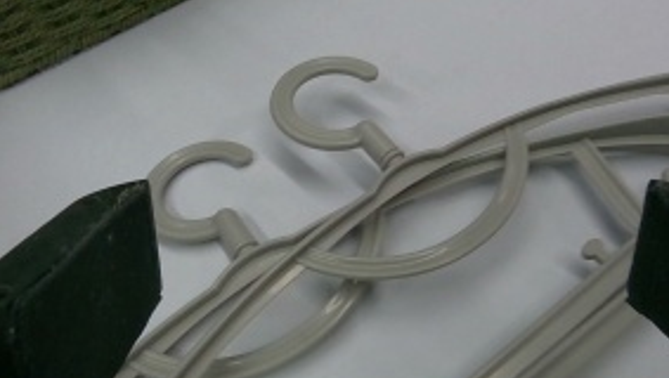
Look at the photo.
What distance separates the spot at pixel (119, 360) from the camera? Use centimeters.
It's 8.2 centimeters away.

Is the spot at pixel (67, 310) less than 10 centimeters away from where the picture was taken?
Yes

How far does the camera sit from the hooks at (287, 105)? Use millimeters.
Its depth is about 252 millimeters.

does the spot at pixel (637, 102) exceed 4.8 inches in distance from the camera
Yes

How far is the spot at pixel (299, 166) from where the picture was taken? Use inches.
Roughly 10.4 inches from the viewpoint.

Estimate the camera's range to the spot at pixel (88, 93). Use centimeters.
Depth: 31.9 centimeters.

